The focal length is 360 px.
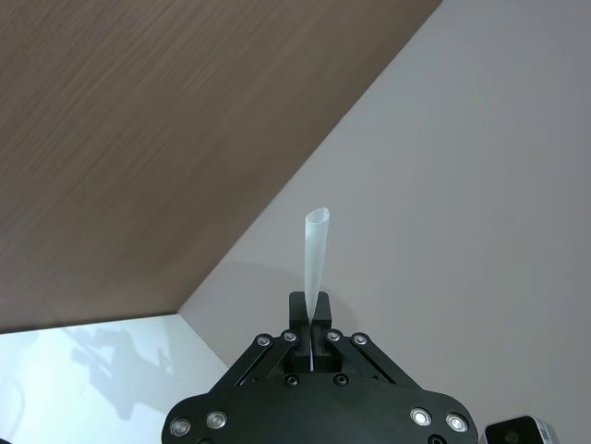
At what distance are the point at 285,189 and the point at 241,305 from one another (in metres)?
0.252

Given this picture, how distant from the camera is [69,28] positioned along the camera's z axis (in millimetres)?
255

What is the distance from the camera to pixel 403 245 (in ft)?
2.212

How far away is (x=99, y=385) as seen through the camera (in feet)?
1.462

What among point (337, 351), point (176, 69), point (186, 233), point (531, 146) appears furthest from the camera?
point (531, 146)

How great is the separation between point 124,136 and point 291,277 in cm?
44.1

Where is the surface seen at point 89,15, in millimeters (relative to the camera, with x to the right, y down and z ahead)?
(-148, -150, 258)

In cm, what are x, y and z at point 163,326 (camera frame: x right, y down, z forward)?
(-24.5, 19.3, 67.8)

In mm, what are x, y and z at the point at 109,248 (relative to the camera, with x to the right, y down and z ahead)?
(-233, 31, 454)

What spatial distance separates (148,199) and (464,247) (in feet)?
1.730

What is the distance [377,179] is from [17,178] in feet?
1.844

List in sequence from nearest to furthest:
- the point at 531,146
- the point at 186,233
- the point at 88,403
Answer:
the point at 88,403 → the point at 186,233 → the point at 531,146

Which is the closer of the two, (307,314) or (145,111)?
(307,314)

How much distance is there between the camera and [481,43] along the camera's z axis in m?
0.667

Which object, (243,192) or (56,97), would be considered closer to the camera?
(56,97)

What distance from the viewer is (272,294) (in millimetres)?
723

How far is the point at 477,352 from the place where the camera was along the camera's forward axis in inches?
24.43

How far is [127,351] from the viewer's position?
0.542 meters

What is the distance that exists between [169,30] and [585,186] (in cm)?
66.7

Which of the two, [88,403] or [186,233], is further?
[186,233]

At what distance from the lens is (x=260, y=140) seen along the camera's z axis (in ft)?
1.829

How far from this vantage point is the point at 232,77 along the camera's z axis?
0.417m

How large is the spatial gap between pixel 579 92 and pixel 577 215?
0.214m
